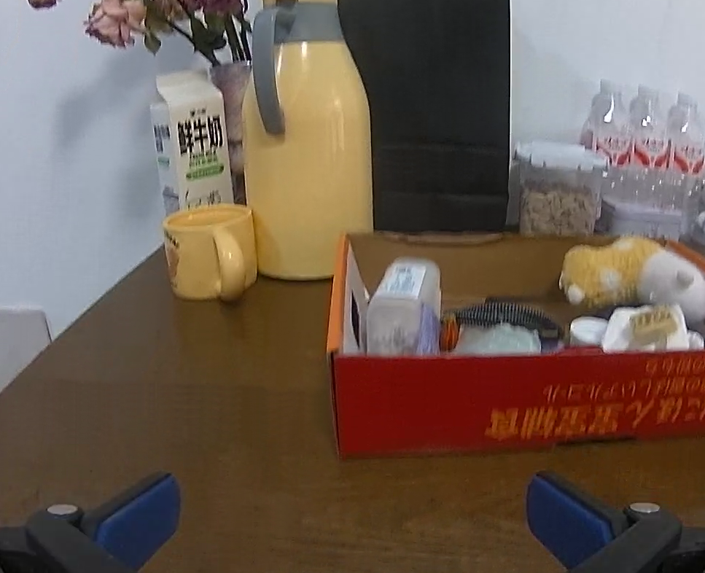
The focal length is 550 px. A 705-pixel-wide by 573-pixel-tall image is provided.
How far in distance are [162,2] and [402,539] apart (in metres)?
0.658

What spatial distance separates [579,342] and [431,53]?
0.404m

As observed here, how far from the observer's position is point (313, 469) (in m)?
0.300

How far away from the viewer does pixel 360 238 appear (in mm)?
487

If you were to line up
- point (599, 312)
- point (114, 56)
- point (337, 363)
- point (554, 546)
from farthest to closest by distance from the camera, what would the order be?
point (114, 56), point (599, 312), point (337, 363), point (554, 546)

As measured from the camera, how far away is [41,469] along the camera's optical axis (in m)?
0.298

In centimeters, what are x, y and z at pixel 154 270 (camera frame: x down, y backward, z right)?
(-2.2, -62.5, -23.7)

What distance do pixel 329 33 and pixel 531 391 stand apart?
41.4 centimetres

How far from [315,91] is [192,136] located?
0.180 meters

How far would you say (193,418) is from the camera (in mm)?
353

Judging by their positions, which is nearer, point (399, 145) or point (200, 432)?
point (200, 432)

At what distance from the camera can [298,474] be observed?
11.71 inches

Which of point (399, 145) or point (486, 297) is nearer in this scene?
point (486, 297)

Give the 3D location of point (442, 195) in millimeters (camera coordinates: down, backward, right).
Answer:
(-115, -671, 111)

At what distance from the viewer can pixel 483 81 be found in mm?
612

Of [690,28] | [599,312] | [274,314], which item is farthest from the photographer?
[690,28]

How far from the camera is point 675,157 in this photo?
0.669 meters

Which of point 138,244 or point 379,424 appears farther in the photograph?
point 138,244

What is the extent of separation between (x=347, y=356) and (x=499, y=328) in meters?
0.110

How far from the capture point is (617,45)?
2.185 ft

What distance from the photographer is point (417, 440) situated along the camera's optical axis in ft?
0.985

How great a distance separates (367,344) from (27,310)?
2.786 ft

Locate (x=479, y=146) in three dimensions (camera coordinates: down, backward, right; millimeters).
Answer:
(-174, -642, 154)
